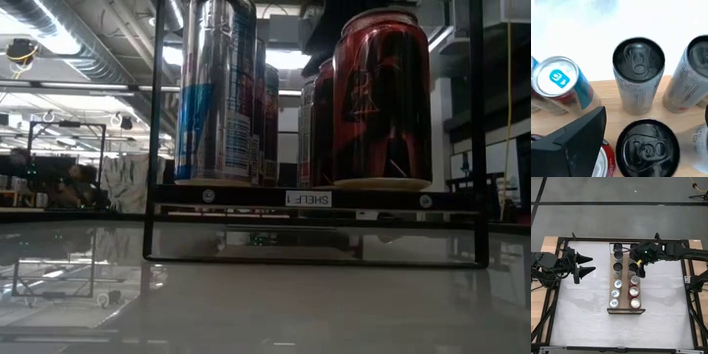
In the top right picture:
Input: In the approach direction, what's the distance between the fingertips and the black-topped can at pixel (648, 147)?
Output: about 1.8 centimeters
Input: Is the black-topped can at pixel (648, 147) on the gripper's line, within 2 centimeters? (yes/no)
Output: no
